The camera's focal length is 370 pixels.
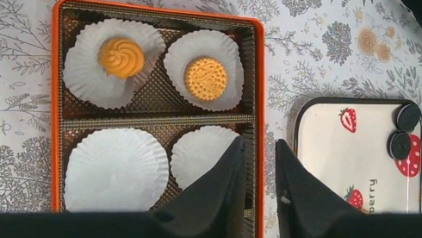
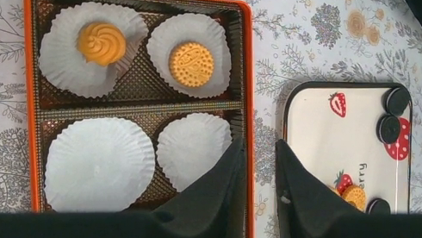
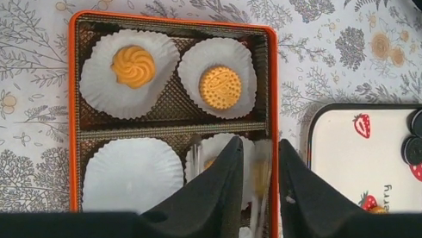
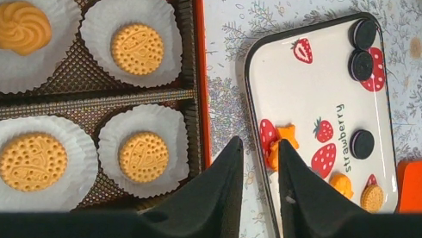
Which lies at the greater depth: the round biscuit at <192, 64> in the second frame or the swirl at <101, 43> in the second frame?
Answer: the round biscuit
